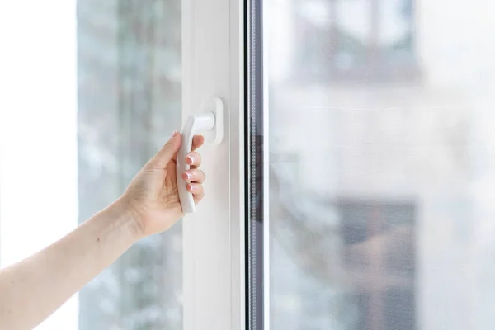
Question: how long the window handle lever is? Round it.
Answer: Roughly 15cm.

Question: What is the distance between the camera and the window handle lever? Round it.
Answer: Roughly 98cm.

